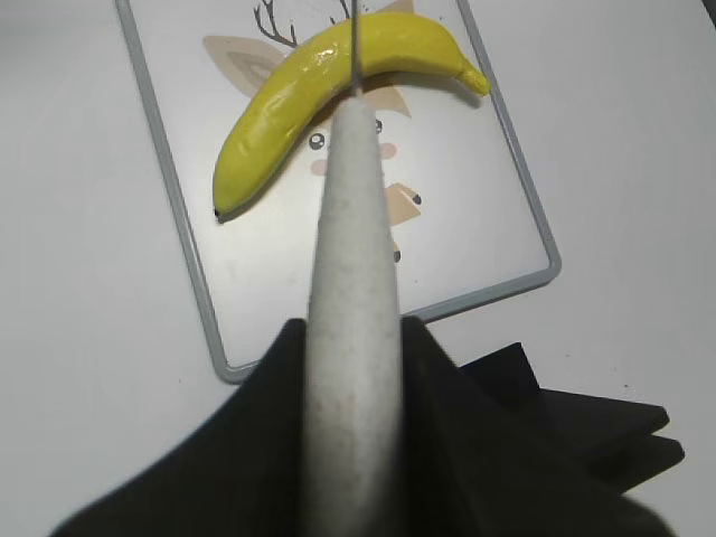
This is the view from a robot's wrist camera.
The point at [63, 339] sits 12.2 in from the camera.
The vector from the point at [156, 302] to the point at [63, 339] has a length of 2.1 in.
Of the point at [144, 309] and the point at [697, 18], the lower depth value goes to the point at [144, 309].
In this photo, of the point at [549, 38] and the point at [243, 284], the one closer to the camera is the point at [243, 284].
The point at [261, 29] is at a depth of 13.8 in.
